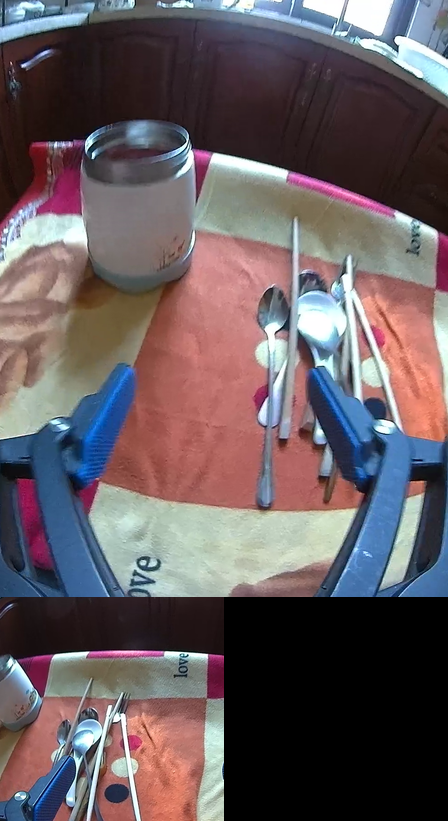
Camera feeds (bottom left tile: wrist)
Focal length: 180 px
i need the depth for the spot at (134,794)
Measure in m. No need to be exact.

approximately 0.22 m

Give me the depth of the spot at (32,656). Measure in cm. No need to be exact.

approximately 114 cm

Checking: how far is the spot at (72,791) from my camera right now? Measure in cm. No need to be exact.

approximately 23 cm

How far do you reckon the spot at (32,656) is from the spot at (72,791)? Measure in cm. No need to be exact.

approximately 114 cm

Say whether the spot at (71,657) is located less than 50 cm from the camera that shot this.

yep

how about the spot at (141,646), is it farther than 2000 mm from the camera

nope

